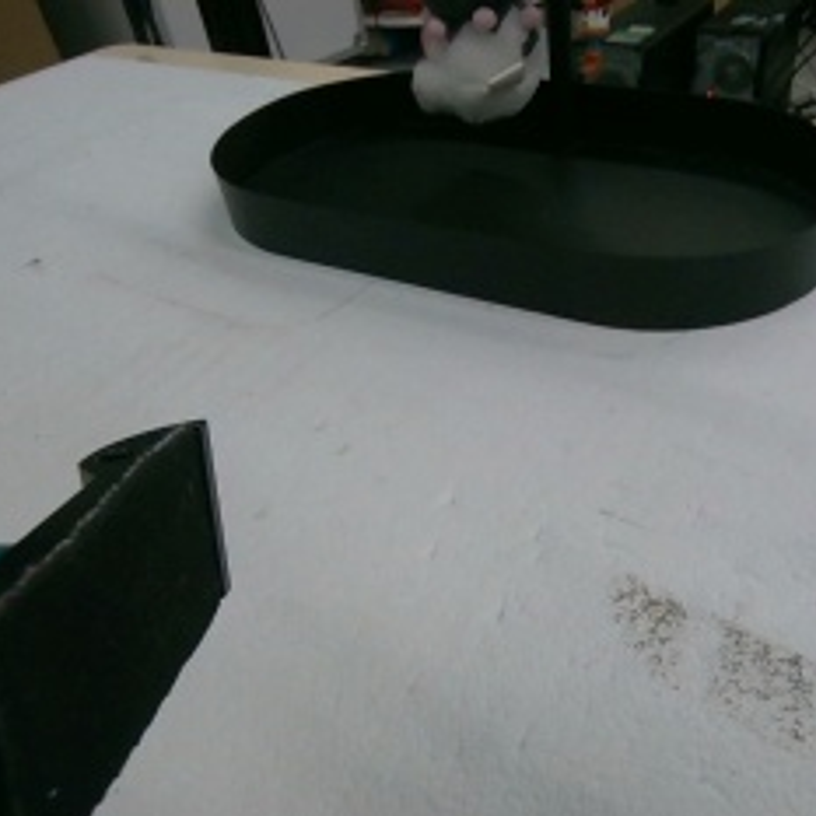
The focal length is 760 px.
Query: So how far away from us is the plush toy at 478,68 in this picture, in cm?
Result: Approx. 34.6 centimetres
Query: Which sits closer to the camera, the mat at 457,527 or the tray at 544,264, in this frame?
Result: The mat
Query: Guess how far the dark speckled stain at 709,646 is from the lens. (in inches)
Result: Approx. 7.0 inches
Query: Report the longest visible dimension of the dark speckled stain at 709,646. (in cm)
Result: Approx. 4.6 centimetres
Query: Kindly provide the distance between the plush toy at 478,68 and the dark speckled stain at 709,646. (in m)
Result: Approx. 0.278 metres
